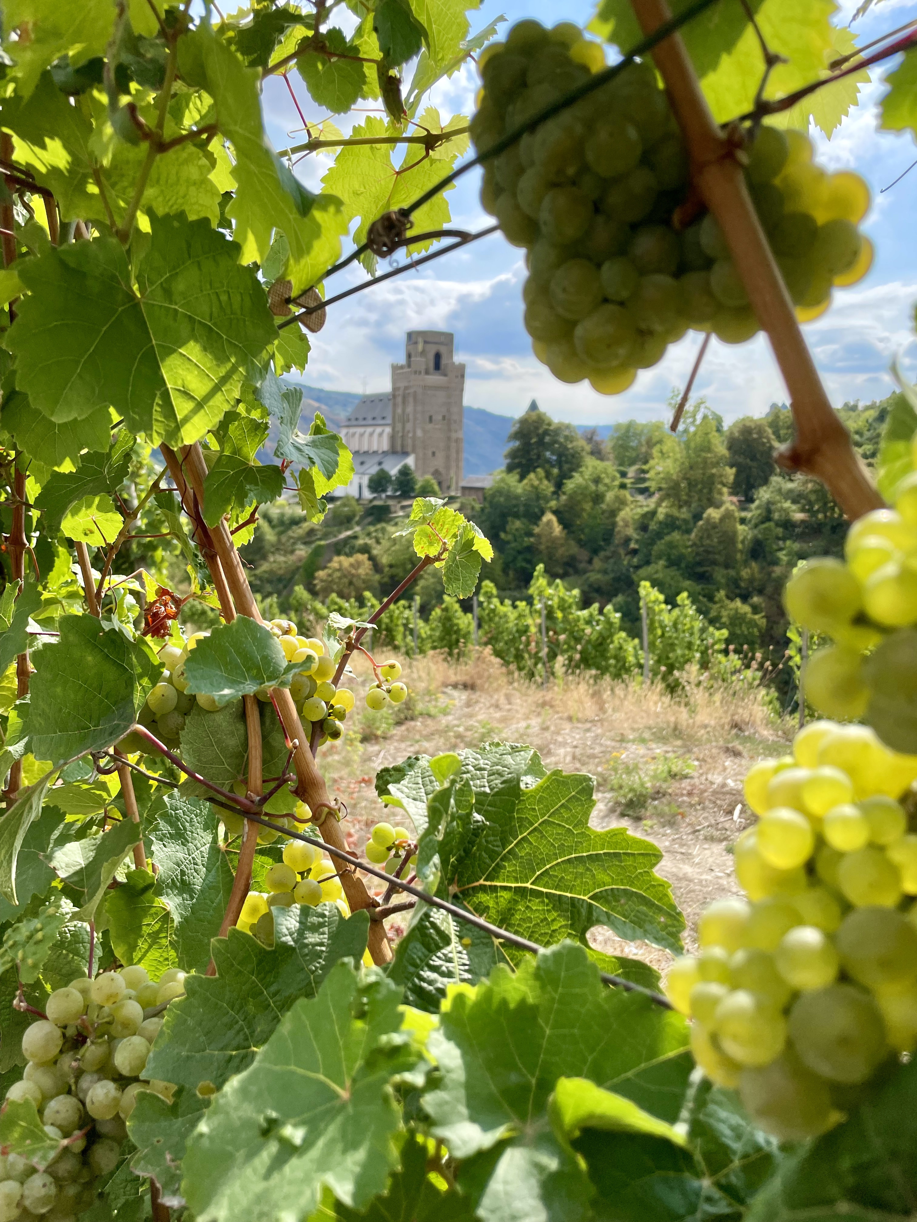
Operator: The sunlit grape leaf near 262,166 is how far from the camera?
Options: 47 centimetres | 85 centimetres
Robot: 47 centimetres
